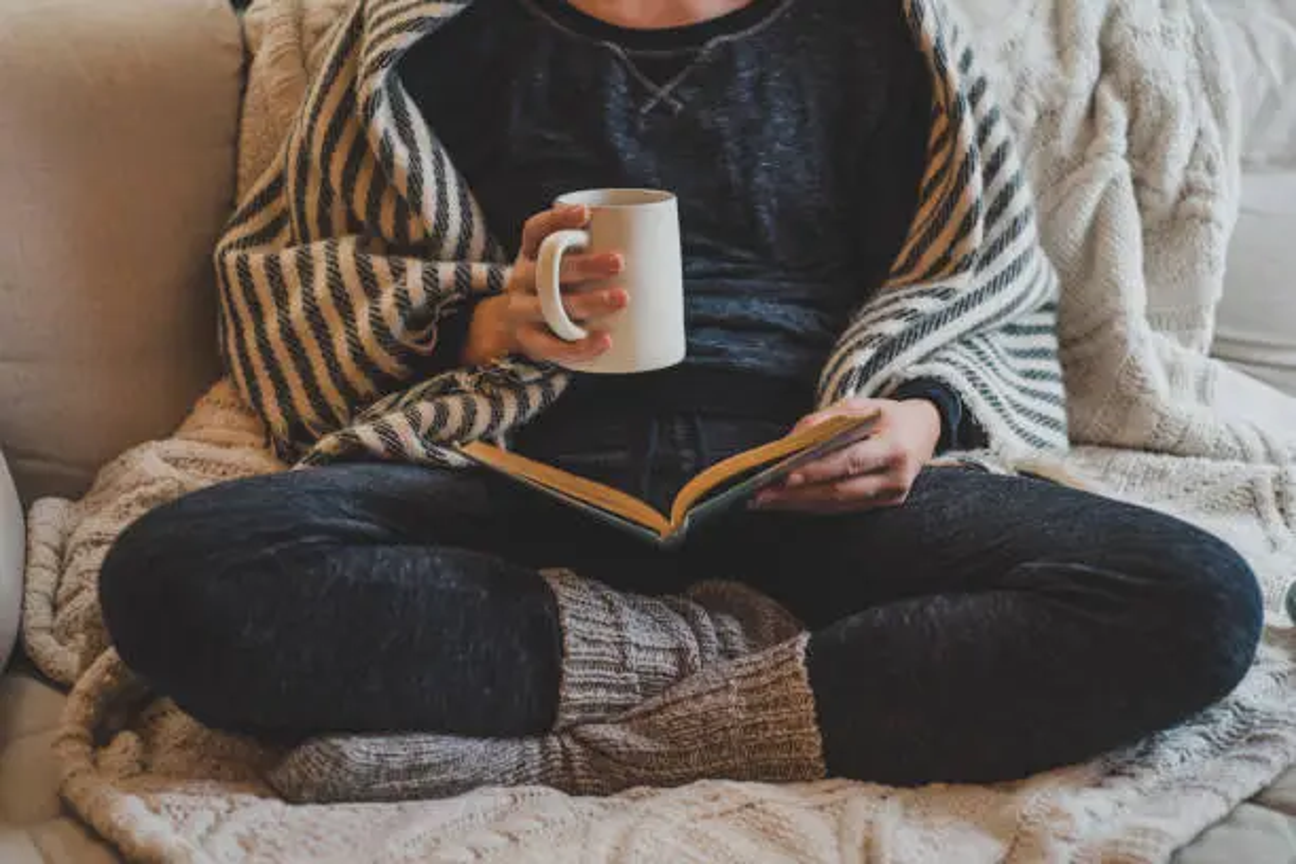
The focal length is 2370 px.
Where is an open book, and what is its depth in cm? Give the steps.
Location: (695, 490)
Edges: (466, 456), (873, 426)
Apparent size = √((873 − 466)² + (456 − 426)²) = 408 px
True size ≈ 24.2 cm
Depth = focal length × true size ÷ apparent size = 2370 × 24.2 ÷ 408 = 140.6 cm
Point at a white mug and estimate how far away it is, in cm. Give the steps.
Location: (638, 278)
Edges: (615, 189), (634, 371)
Apparent size = √((634 − 615)² + (371 − 189)²) = 183 px
True size ≈ 10.8 cm
Depth = focal length × true size ÷ apparent size = 2370 × 10.8 ÷ 183 = 139.9 cm
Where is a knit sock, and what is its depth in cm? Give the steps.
Location: (596, 754)
Edges: (274, 784), (812, 716)
Apparent size = √((812 − 274)² + (784 − 716)²) = 542 px
True size ≈ 32.5 cm
Depth = focal length × true size ÷ apparent size = 2370 × 32.5 ÷ 542 = 142.1 cm
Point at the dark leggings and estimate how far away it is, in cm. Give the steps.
Location: (871, 596)
Edges: (100, 587), (1252, 621)
Apparent size = √((1252 − 100)² + (621 − 587)²) = 1153 px
True size ≈ 68.7 cm
Depth = focal length × true size ÷ apparent size = 2370 × 68.7 ÷ 1153 = 141.2 cm
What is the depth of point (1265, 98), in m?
1.938
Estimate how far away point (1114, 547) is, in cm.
142.1
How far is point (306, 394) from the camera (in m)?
1.642
